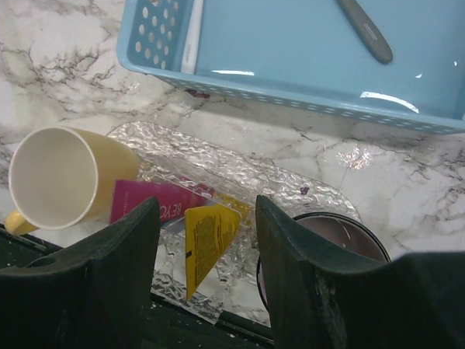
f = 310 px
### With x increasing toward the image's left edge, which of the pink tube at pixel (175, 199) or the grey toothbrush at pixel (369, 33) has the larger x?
the pink tube

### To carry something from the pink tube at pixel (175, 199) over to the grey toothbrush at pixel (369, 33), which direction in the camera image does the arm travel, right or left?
right

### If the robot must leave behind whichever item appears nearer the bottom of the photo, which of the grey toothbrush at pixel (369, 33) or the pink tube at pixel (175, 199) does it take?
the grey toothbrush

